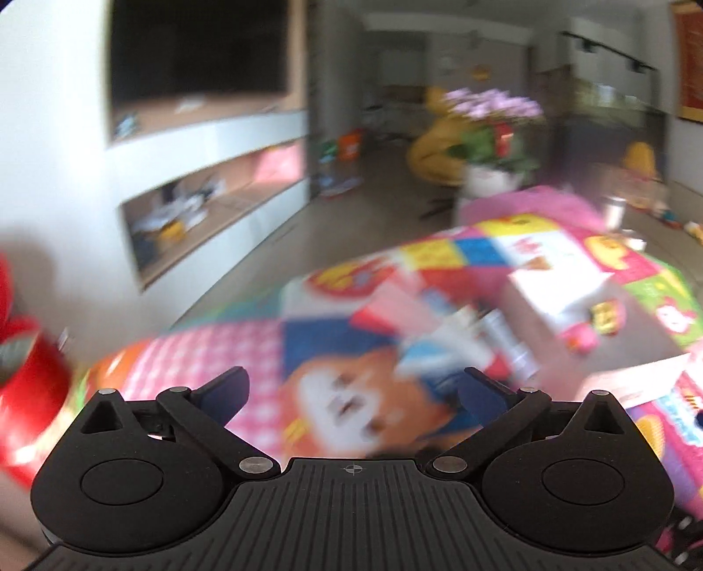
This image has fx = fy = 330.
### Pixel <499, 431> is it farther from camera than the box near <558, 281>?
No.

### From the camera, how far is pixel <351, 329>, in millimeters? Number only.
393

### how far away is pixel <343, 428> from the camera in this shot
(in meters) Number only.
0.276

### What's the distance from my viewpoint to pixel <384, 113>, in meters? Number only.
5.040

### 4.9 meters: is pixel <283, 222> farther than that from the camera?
No.

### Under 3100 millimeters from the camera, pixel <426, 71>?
No.

